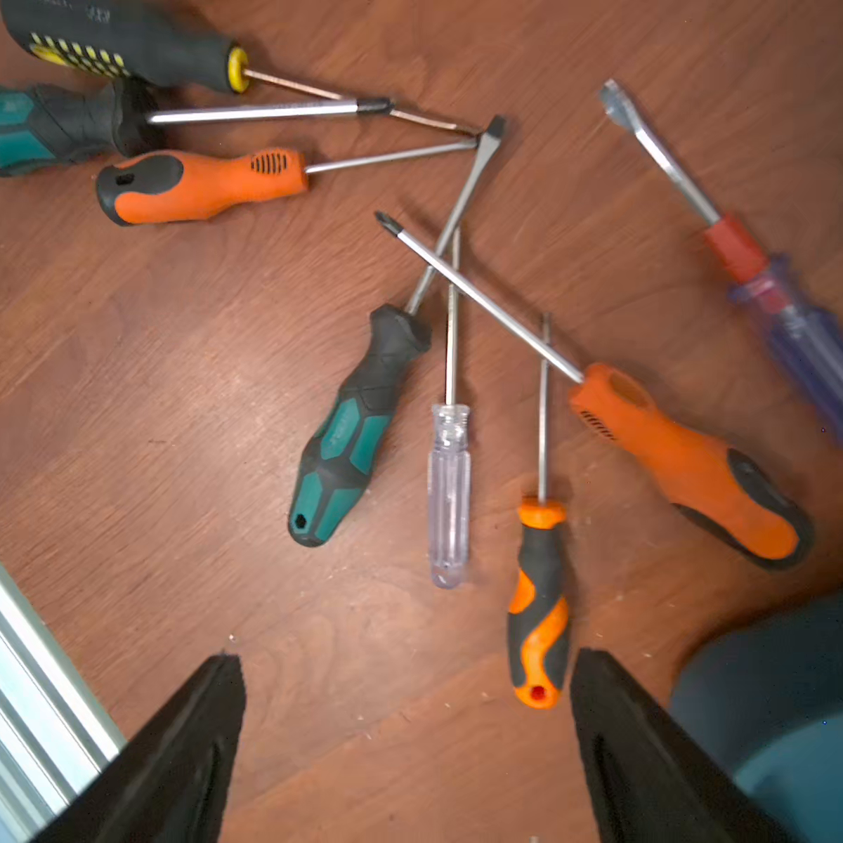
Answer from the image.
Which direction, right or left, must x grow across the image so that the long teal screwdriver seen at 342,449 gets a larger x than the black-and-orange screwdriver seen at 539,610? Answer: Left
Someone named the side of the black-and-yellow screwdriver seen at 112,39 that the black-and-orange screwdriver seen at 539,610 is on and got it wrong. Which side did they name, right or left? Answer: Left
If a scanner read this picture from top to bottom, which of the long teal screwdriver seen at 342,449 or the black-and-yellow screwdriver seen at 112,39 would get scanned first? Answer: The black-and-yellow screwdriver
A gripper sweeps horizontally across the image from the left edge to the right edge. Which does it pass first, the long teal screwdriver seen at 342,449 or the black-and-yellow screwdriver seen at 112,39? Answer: The black-and-yellow screwdriver
